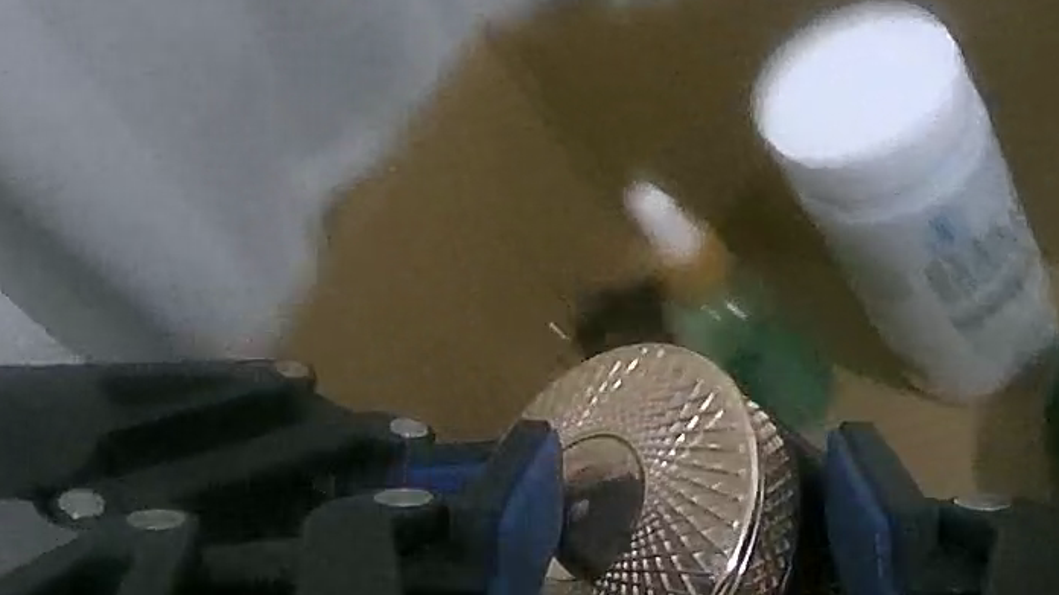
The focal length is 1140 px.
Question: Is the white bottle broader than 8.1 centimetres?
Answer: No.

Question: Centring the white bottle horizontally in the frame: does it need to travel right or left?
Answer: Left.

